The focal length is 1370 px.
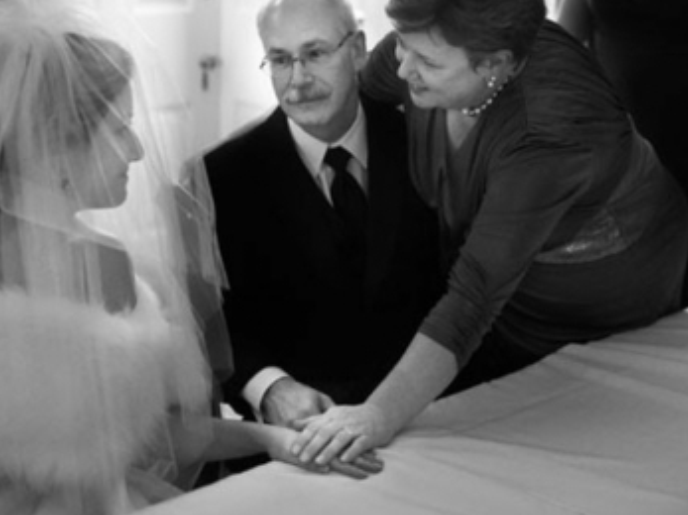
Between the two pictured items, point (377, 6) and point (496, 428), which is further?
point (377, 6)

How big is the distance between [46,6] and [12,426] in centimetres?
56

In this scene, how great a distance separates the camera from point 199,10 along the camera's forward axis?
5549 millimetres

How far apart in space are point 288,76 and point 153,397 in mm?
604

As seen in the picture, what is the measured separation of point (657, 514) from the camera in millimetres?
1587

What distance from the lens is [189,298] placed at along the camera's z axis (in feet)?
6.68

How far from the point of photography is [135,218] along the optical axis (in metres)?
1.99

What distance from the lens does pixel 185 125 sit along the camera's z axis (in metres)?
2.13

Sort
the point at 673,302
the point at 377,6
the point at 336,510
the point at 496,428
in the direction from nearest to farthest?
the point at 336,510, the point at 496,428, the point at 673,302, the point at 377,6

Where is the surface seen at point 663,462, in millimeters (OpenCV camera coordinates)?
(406, 261, 1750)

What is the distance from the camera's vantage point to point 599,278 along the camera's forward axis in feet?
7.47

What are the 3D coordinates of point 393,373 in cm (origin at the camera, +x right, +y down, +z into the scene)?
(7, 16, 186)

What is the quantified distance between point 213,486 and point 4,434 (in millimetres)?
286

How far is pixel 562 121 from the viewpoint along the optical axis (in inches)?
81.5

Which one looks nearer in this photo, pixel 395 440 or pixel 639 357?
pixel 395 440

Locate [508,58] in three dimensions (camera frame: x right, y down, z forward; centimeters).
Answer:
(25, -30, 205)

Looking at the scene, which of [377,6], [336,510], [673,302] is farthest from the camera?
[377,6]

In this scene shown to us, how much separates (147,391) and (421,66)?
0.62 metres

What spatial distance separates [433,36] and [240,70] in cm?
367

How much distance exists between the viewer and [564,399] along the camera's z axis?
199cm

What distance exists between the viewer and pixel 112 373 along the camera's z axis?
5.92 feet

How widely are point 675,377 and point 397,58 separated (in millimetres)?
713

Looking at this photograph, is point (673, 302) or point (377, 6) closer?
point (673, 302)
